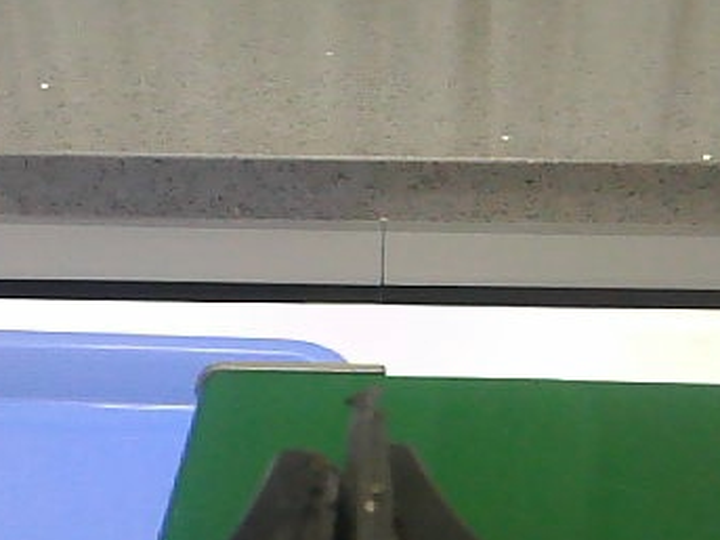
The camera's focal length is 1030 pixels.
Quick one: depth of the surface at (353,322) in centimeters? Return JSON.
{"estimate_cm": 59.9}

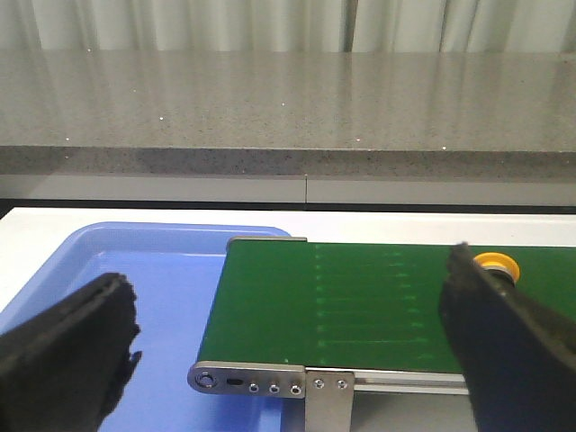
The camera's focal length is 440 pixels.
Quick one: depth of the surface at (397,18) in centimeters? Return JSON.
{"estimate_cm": 106.7}

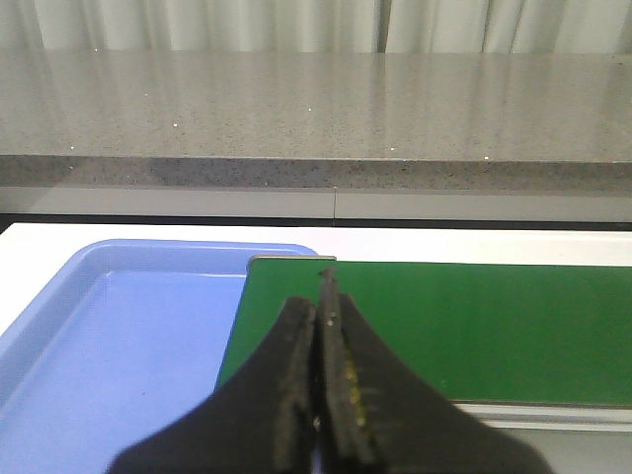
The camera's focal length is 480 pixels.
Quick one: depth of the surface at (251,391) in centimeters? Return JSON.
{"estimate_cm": 7.5}

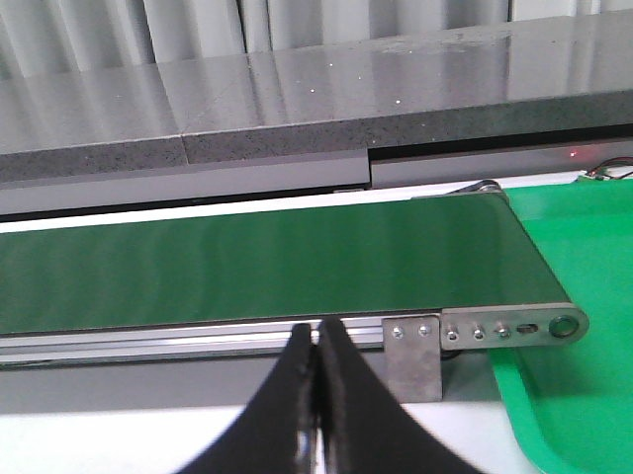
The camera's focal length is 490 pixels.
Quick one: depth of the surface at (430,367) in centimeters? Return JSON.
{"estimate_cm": 30.2}

